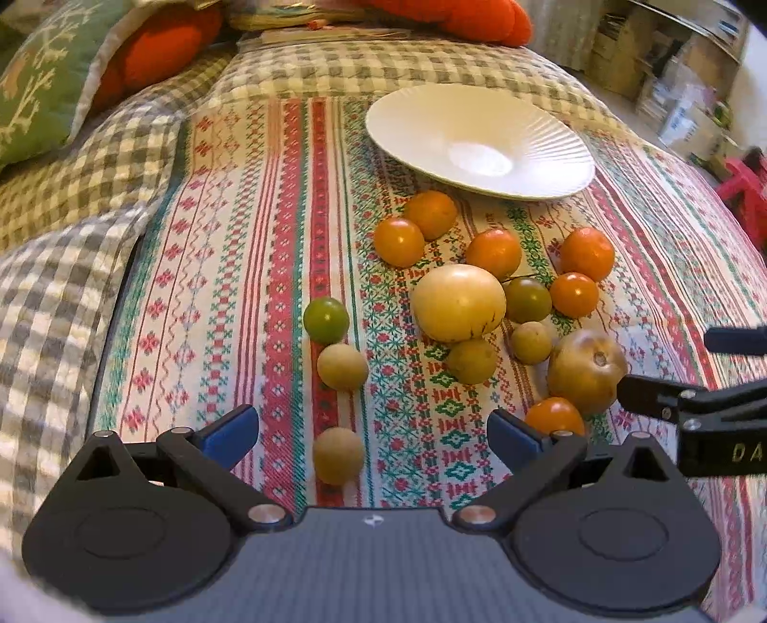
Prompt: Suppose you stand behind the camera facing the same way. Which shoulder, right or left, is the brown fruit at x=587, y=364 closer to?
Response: right

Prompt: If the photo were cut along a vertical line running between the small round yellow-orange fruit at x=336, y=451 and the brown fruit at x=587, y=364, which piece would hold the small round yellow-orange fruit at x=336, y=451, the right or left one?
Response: left

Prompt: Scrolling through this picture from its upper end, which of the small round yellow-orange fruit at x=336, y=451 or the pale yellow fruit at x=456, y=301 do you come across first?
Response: the pale yellow fruit

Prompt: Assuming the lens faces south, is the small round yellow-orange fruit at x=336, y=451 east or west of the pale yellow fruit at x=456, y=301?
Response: east

